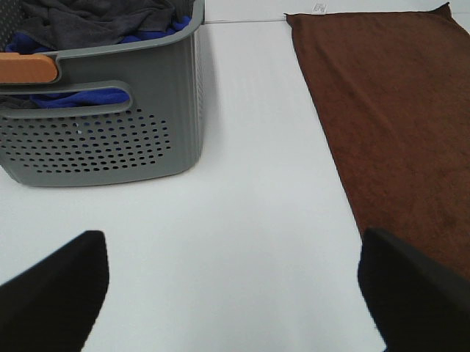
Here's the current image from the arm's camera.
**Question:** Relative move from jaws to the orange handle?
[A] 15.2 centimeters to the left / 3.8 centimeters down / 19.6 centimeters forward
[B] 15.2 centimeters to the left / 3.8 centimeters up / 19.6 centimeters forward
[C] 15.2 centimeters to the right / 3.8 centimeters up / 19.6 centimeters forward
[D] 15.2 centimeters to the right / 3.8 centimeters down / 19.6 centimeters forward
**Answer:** B

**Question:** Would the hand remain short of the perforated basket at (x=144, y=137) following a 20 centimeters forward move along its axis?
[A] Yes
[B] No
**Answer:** A

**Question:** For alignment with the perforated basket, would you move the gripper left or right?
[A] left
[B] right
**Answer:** A

